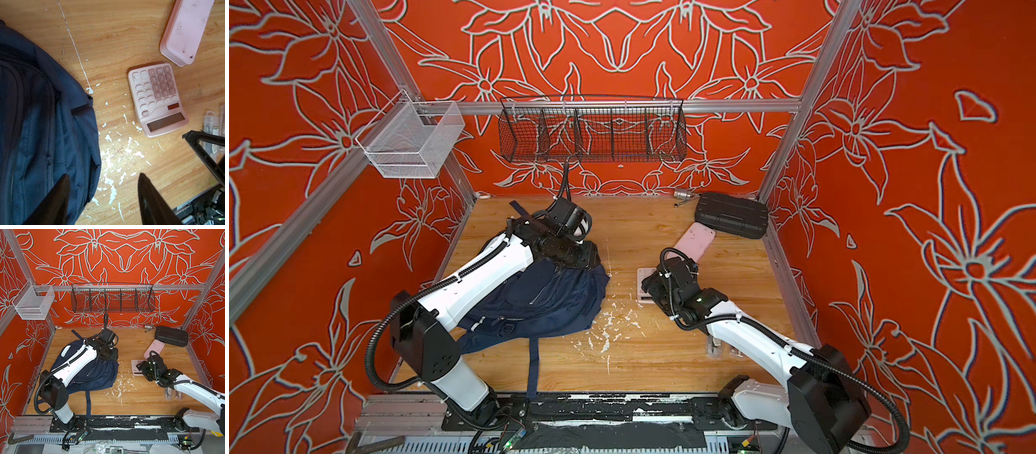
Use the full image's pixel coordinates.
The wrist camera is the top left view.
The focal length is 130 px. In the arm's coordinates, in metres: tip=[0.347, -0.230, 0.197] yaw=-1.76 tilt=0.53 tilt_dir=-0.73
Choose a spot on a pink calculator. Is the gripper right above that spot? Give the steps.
Pink calculator: at (158, 99)
Spot straight below the gripper: (80, 141)
Gap right in the picture ≈ 0.187 m
Gap up in the picture ≈ 0.067 m
Picture right, in the arm's axes = (cos(yaw), sin(yaw)) = (cos(-1.76), sin(-1.76)) = (-0.188, -0.982)
Picture up, in the arm's axes = (-sin(yaw), cos(yaw)) = (0.982, -0.188)
Move = gap right · picture right + gap up · picture up = 0.187 · (-0.188, -0.982) + 0.067 · (0.982, -0.188) = (0.031, -0.196) m
Target = tip + move = (0.347, -0.230) + (0.031, -0.196) = (0.378, -0.426) m
Length of the move = √(0.031² + (-0.196)²) = 0.198 m
Lined up (within 0.02 m)? 0.198 ≥ 0.02, so no
